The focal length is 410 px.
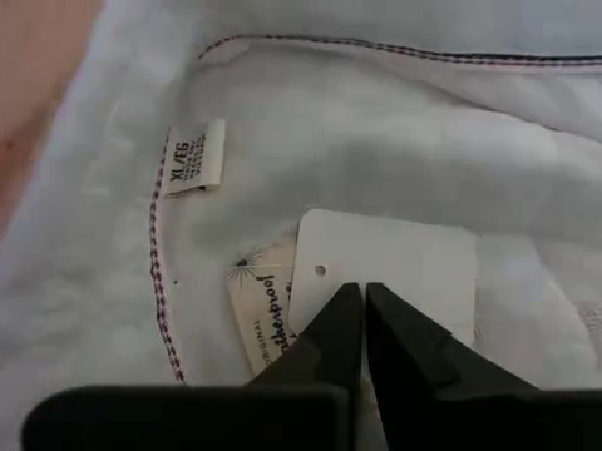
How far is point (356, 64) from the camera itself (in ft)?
0.402

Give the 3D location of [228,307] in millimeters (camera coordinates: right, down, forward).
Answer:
(-19, 21, 107)

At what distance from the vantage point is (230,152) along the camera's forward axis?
116 millimetres

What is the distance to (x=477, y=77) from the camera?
0.381 ft

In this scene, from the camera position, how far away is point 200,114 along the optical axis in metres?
0.121

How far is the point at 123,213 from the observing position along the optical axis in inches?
4.52

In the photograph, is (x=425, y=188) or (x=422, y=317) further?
(x=425, y=188)

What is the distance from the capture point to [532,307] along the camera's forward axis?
0.102 metres

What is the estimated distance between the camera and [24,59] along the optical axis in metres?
0.121

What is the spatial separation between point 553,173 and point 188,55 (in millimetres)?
109

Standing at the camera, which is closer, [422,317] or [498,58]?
[422,317]

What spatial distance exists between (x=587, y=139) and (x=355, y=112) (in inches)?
2.65

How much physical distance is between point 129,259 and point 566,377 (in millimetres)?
117

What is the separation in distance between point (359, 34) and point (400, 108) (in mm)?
26

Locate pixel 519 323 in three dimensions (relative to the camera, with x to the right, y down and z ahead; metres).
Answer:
(0.057, 0.025, 0.101)

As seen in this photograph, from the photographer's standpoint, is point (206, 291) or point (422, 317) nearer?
point (422, 317)

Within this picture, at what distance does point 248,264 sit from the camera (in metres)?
0.110

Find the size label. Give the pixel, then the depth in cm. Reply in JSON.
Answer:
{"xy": [195, 155], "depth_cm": 11.4}
